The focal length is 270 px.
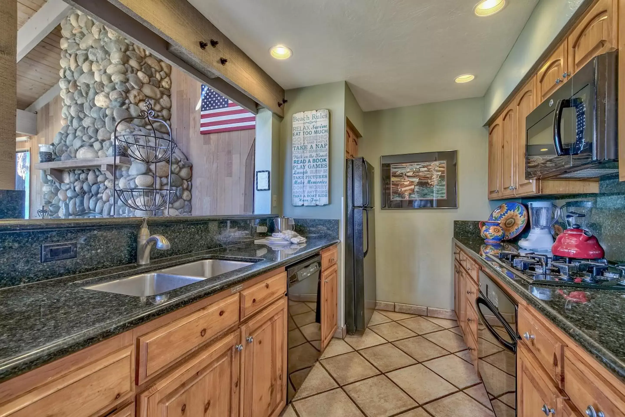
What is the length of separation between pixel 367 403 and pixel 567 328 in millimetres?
1334

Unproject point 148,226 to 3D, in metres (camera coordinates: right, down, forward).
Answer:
(-0.88, 0.10, 1.44)

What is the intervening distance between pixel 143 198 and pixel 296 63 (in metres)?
2.15

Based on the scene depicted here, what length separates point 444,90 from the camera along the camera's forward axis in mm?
2729

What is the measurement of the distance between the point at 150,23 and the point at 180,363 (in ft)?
5.06

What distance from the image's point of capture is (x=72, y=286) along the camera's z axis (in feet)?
3.16

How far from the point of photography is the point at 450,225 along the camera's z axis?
297 centimetres

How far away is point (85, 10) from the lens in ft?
3.96

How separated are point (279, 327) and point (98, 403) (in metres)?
0.95

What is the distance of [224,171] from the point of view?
3305 millimetres

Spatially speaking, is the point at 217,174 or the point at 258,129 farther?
the point at 217,174

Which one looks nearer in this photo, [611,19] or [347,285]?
[611,19]

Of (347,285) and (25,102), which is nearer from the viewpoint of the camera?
(347,285)

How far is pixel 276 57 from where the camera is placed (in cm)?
213

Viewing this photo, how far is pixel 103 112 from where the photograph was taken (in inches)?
138

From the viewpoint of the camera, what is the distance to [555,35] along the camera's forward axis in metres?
1.39

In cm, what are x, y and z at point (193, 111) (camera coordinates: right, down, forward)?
(-156, -127, 351)

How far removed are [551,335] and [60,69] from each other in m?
6.05

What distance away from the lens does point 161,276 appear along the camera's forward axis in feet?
4.16

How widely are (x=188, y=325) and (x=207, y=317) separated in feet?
0.29

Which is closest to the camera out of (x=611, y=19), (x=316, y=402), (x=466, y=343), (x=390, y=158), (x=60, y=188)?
(x=611, y=19)

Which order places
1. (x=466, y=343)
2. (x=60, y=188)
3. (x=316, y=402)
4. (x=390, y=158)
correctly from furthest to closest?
1. (x=60, y=188)
2. (x=390, y=158)
3. (x=466, y=343)
4. (x=316, y=402)

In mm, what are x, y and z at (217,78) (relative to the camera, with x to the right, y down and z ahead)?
(-750, -1030, 2123)
